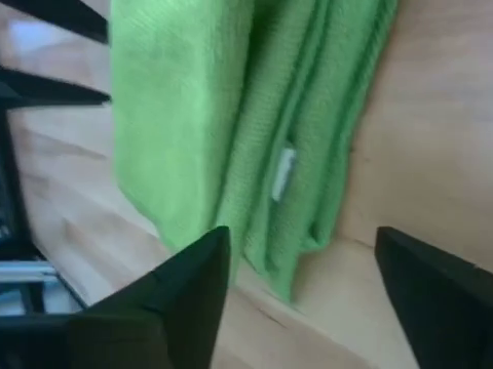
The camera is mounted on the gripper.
From the fingertips, the distance to the green towel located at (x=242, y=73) comes to 64 millimetres.
